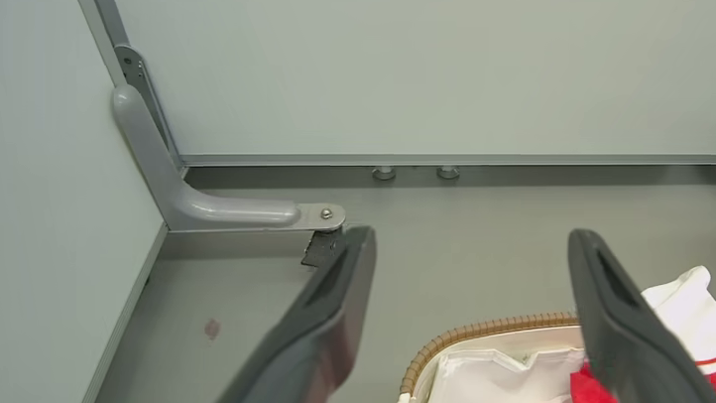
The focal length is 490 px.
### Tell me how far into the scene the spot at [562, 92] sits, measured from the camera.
62.7 cm

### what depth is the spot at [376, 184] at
78.5 cm

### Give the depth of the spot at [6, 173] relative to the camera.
38.4 cm

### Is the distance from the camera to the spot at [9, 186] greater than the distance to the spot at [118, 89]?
no

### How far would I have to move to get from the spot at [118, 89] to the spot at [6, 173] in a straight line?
16.2 cm

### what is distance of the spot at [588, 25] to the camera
56.4 cm

